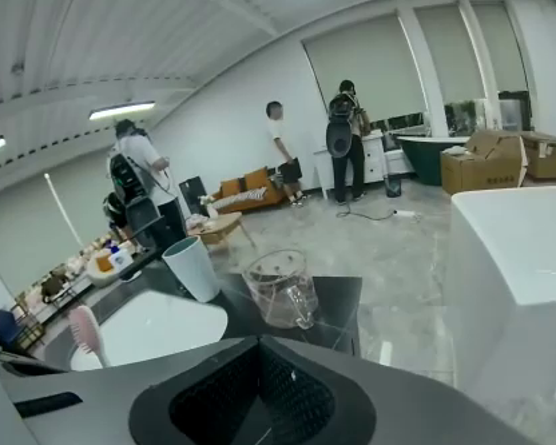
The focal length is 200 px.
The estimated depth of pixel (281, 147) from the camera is 3.14 m.
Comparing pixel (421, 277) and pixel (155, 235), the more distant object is pixel (421, 277).
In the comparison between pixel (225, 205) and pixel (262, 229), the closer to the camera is pixel (262, 229).
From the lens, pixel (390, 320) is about 0.97 m away.
